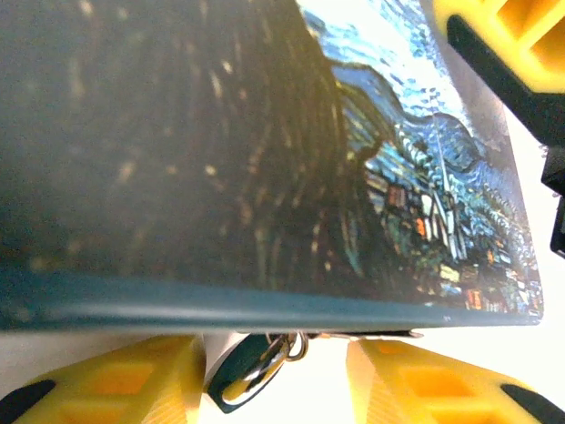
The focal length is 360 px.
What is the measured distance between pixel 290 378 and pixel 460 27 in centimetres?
12.0

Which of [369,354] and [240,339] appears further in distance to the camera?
[240,339]

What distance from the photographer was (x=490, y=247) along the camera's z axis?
82 millimetres

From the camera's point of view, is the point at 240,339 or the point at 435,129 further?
the point at 240,339

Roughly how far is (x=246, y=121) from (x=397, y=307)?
1.33 inches

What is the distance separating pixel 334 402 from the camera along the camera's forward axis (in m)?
0.145

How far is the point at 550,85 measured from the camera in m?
0.073

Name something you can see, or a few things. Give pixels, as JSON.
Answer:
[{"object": "blue padlock", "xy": [246, 378]}, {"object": "starry tin", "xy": [216, 158]}]

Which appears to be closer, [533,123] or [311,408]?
[533,123]

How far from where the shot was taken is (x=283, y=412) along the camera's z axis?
12.5 centimetres

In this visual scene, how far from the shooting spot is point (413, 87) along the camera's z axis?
2.79 inches

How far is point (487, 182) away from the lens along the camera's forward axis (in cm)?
9.1

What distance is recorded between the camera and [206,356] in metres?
0.104

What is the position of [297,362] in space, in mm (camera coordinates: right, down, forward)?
(6, 57, 135)

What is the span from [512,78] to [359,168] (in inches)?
2.00

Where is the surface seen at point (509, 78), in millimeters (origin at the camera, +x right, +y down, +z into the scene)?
(49, -29, 78)

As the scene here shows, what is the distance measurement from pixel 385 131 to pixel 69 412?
0.229ft

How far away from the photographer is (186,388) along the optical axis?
0.076m
